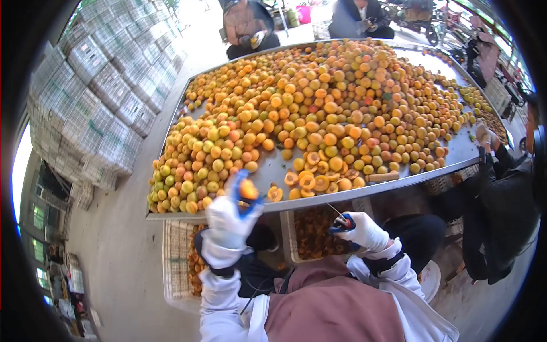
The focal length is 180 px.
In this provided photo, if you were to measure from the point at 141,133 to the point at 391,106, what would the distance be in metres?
2.31

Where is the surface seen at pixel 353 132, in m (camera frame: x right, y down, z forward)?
(0.248, -0.130, 0.545)

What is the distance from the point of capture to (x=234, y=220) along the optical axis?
28.7 cm

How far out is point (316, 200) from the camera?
494 mm

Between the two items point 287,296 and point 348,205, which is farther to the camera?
point 348,205

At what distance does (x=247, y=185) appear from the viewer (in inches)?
12.67

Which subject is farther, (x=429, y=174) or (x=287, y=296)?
(x=429, y=174)

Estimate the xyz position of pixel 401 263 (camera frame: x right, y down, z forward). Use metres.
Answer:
(0.278, 0.214, 0.286)

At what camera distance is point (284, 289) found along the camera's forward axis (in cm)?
41.7

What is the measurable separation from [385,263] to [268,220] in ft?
1.94

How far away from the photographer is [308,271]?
0.43 metres

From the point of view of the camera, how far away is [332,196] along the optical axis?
19.29 inches

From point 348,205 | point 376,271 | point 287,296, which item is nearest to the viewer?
point 287,296

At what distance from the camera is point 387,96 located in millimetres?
589

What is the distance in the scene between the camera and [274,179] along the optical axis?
0.61 m

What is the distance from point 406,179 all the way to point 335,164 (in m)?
0.24

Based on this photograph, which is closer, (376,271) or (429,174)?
(376,271)

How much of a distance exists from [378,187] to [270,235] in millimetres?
564

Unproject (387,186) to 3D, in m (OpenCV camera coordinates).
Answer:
(0.322, 0.047, 0.452)

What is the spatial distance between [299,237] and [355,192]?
0.47 metres

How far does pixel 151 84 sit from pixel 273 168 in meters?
2.00

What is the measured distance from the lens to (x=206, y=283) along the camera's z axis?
0.28 metres

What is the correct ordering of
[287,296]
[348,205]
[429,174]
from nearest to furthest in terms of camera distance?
1. [287,296]
2. [429,174]
3. [348,205]
